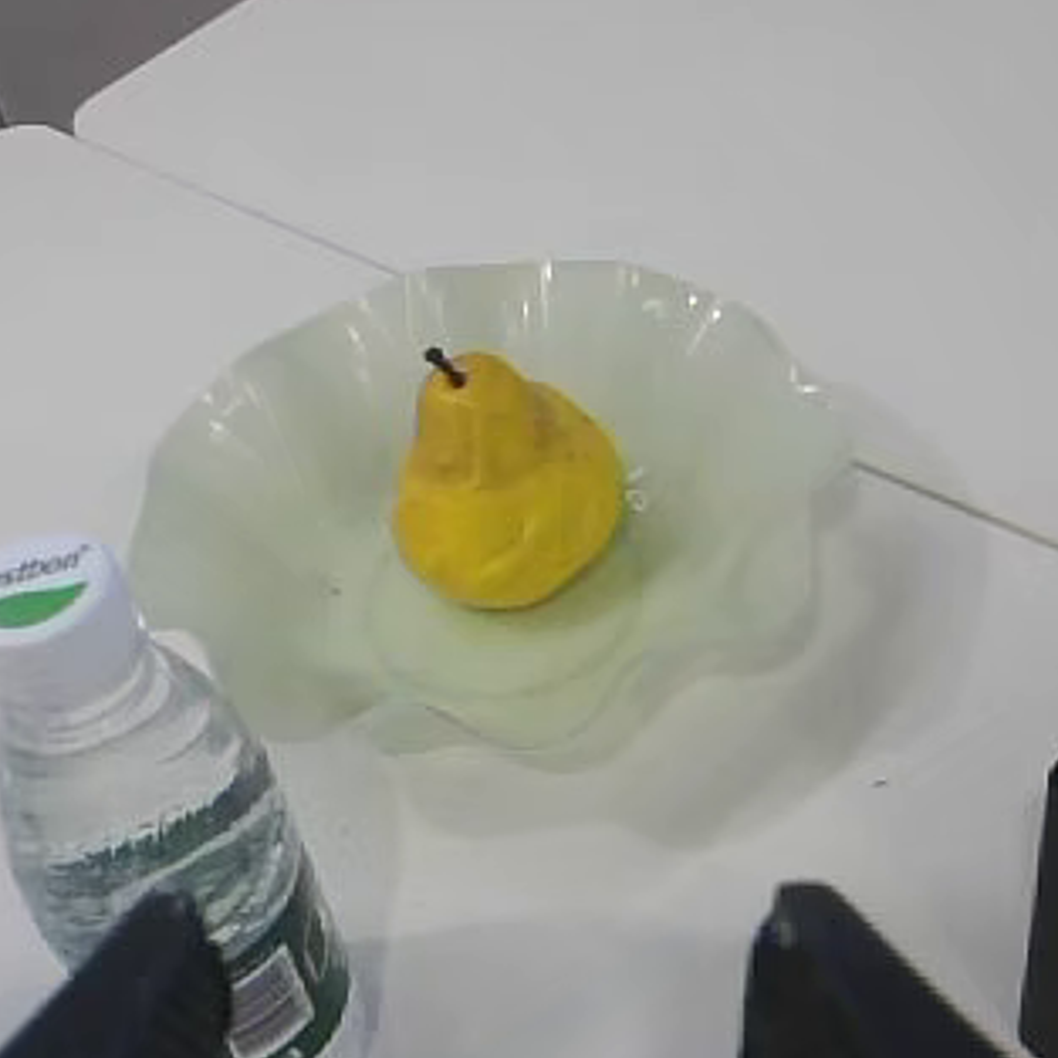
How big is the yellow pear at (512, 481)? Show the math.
Actual size ≈ 7.0 cm
Endpoints: (486, 605), (534, 384)
Size in the image = √((534 - 486)² + (605 - 384)²) = 226 px
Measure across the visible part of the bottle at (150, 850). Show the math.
Actual size ≈ 5.6 cm
Endpoints: (29, 902), (281, 795)
Size in the image = √((281 - 29)² + (902 - 795)²) = 274 px
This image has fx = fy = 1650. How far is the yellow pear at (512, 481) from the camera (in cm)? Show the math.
Depth = focal length · actual size / size in the image = 1650 · 7.0 / 226 = 51.1 cm
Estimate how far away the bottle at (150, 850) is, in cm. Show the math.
Depth = focal length · actual size / size in the image = 1650 · 5.6 / 274 = 33.7 cm
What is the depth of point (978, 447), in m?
0.558
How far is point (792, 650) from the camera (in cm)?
50.5
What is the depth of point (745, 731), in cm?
48.7
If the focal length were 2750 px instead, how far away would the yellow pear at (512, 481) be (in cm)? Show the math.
Depth = focal length · actual size / size in the image = 2750 · 7.0 / 226 = 85.2 cm
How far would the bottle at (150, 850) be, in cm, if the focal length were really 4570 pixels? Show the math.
Depth = focal length · actual size / size in the image = 4570 · 5.6 / 274 = 93.4 cm
